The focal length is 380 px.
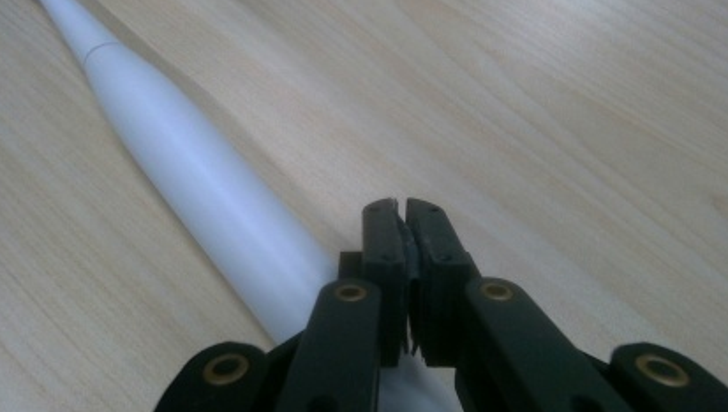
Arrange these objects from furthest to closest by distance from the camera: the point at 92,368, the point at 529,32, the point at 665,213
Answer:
the point at 529,32 > the point at 665,213 > the point at 92,368

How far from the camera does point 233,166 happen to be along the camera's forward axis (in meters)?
0.12

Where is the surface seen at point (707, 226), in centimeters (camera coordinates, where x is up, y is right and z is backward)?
(-0.7, 11.9, -13.1)

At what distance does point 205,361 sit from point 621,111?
0.16 metres

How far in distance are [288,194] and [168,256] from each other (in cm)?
4.2

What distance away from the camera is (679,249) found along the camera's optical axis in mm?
128

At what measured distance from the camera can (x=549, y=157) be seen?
0.450 ft

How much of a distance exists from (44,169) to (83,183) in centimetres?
1.5

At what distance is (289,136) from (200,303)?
62 mm

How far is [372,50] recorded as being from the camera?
14.9 cm

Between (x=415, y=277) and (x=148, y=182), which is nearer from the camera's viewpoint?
(x=415, y=277)

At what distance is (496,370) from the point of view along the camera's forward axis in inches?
2.22

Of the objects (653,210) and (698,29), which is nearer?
(653,210)

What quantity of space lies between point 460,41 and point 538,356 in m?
0.13

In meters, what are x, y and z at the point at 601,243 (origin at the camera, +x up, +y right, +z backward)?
(-0.013, 0.080, -0.127)

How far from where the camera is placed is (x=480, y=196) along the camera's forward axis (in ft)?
0.43

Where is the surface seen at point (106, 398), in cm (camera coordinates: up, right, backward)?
(-5.4, -7.2, -10.7)

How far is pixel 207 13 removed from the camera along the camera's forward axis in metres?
0.15

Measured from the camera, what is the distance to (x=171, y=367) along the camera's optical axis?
110 millimetres

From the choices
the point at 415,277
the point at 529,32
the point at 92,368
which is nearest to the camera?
the point at 415,277

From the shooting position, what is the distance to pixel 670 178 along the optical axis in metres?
0.14
